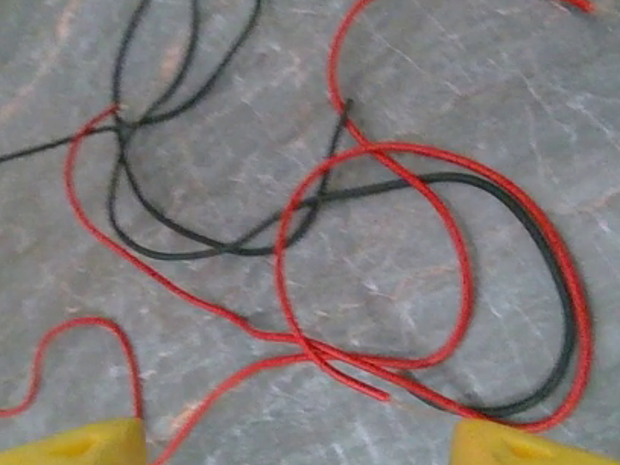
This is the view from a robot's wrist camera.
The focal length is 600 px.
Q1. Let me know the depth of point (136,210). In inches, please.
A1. 12.3

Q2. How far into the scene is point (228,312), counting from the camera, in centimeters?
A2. 26.5

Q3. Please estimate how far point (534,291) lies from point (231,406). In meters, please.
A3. 0.139

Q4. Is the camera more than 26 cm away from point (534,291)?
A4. no

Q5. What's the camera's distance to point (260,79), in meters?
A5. 0.272

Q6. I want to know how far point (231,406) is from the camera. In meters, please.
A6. 0.261

